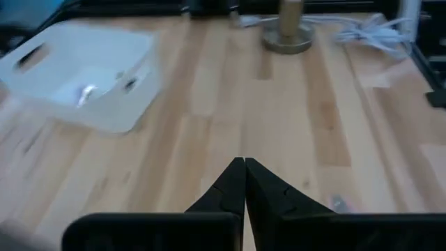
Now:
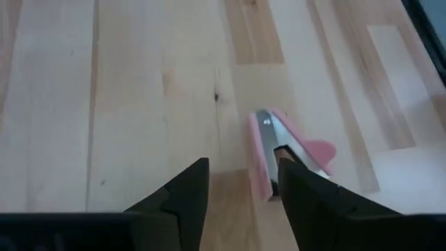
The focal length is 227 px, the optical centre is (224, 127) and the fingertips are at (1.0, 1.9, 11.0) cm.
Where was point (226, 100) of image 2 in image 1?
[312, 186]
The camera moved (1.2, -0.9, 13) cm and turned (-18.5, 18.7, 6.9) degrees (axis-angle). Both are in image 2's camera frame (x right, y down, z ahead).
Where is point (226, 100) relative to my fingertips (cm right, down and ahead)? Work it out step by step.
Same point in image 1: (312, 186)
Lens distortion: small
Corrected for the turn = (312, 186) rotated by (18.5, -18.7, -6.9) degrees = (234, 104)
Disparity in x = 234 - 226 = 8 px, too small to triangulate
Depth ≈ 15.1 cm
Right of the camera = (x - centre x) · depth / focal length = (226 - 224) · 15.1 / 227 = 0.1 cm
Down from the camera = (y - centre y) · depth / focal length = (100 - 127) · 15.1 / 227 = -1.8 cm
Offset = (right, down, depth) - fingertips = (0.1, -1.8, 15.1) - (1.0, 1.9, 11.0) = (-0.9, -3.7, 4.1) cm
Between the fingers? no
